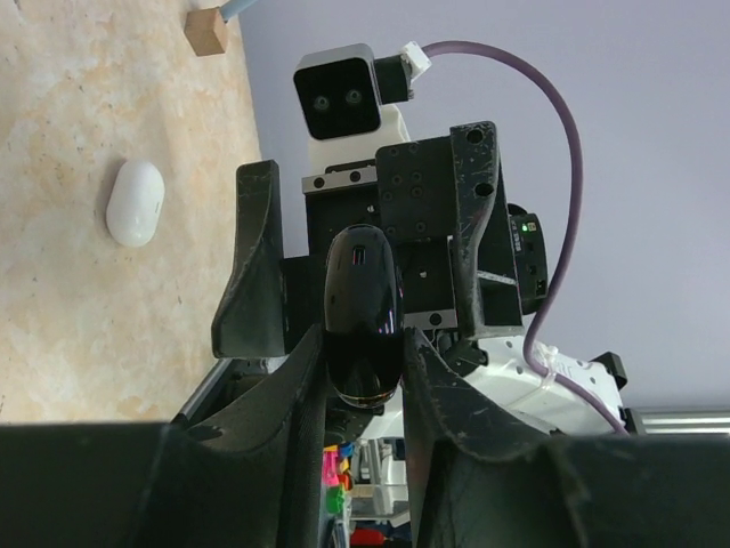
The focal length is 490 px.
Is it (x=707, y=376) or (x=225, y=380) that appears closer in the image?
(x=225, y=380)

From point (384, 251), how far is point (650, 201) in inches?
26.13

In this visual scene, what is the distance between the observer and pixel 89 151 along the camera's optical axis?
326 mm

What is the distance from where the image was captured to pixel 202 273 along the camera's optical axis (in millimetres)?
478

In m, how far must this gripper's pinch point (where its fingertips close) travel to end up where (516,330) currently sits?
0.094

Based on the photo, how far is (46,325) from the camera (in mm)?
281

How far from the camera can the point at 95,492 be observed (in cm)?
3.1

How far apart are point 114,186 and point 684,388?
0.845 m

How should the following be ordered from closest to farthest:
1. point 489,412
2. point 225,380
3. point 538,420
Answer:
point 489,412 → point 538,420 → point 225,380

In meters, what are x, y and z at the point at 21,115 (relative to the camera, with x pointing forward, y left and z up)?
(0.272, 0.192, 0.088)

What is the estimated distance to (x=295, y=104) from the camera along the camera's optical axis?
26.84 inches

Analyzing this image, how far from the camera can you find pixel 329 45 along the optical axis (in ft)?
2.132

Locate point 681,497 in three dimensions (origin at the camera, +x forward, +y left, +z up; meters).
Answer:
(0.031, -0.020, -0.014)

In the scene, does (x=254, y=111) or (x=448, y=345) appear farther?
(x=254, y=111)

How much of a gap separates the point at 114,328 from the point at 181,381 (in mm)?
103

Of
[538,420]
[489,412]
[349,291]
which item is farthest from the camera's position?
[538,420]

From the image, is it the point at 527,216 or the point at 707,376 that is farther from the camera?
the point at 707,376

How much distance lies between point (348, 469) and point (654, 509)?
41.22 inches

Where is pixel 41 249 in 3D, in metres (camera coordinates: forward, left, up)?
(0.281, 0.186, 0.014)

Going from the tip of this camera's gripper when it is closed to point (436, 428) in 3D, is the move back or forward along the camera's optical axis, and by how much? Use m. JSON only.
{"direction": "back", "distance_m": 0.073}

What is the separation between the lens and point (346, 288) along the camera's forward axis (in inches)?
5.33

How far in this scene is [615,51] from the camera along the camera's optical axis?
614 millimetres

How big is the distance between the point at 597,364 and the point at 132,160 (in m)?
0.435

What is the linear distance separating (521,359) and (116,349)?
30.9cm

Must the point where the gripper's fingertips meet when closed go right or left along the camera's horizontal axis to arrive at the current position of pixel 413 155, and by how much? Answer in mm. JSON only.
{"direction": "right", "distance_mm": 24}

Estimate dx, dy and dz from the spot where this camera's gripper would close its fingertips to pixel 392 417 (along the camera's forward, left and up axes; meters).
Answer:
(0.305, -0.025, -0.113)

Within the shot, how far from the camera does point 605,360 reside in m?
0.482
